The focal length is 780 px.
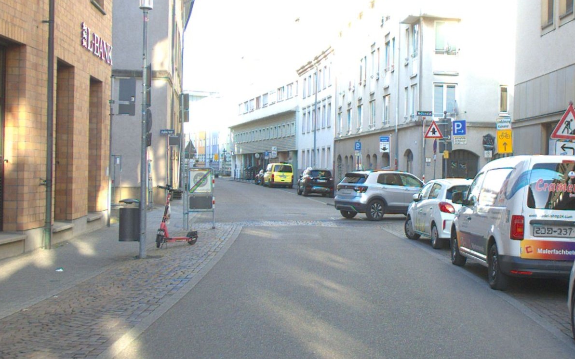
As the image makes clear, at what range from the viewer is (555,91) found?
18.6 meters

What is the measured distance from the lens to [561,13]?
18.1 m

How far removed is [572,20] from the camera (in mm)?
17452

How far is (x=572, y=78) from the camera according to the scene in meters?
17.4

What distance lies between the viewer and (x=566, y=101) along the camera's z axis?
1774 centimetres

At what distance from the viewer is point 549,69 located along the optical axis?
19.0m

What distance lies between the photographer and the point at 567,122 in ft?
52.5

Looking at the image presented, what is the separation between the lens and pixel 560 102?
18.2 metres
